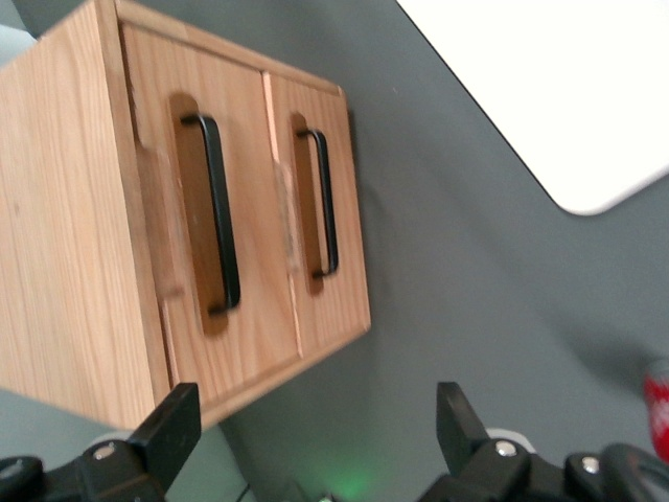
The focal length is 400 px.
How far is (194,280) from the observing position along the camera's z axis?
0.335 metres

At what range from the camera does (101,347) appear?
0.334m

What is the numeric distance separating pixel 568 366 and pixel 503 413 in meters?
0.104

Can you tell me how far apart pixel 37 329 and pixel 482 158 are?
0.518 metres

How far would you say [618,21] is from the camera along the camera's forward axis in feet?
1.259

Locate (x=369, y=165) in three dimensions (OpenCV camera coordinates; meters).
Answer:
(0.041, -0.118, 0.557)

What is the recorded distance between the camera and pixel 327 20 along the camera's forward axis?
55.7 centimetres

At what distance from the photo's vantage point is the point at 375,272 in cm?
57.7

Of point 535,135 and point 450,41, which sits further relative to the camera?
point 450,41

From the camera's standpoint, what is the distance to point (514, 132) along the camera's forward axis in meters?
0.444

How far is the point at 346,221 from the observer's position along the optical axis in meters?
0.534

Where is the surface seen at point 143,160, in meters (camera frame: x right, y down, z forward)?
(-0.150, -0.070, 0.307)

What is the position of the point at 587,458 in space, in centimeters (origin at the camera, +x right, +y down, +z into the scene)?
(5.7, 4.7, 9.1)

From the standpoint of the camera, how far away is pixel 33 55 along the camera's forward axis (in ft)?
1.096

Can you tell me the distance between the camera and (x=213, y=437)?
2.723ft

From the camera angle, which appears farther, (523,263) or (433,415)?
(433,415)

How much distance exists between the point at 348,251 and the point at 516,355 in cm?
24.3

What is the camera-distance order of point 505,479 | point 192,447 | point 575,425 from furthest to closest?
1. point 575,425
2. point 192,447
3. point 505,479

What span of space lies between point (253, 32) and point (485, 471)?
0.693 m

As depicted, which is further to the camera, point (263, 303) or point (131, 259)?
point (263, 303)

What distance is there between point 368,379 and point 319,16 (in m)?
0.534

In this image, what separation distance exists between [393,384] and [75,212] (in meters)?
0.455

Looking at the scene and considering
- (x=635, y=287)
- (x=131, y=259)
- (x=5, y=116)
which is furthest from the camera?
(x=635, y=287)
